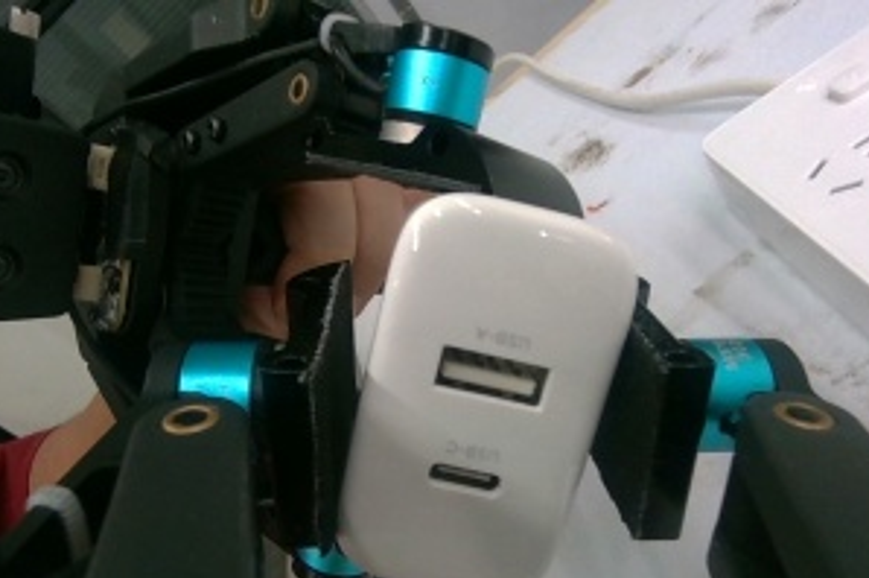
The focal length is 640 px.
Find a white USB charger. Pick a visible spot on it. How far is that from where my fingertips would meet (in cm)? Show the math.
Where the fingertips would meet: at (459, 398), depth ~ 11.2 cm
White USB charger: at (511, 284), depth ~ 8.5 cm
Ahead = object depth - fingertip depth = 8.5 - 11.2 = -2.7 cm
Right of the fingertips ~ 0.5 cm
Down from the fingertips ~ -1.7 cm
Straight-line distance = sqrt(ahead**2 + right**2 + down**2) = sqrt((-2.7)**2 + 0.5**2 + (-1.7)**2) = 3.2 cm
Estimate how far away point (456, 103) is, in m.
0.107
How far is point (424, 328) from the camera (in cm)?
8.6
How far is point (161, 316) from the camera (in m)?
0.153
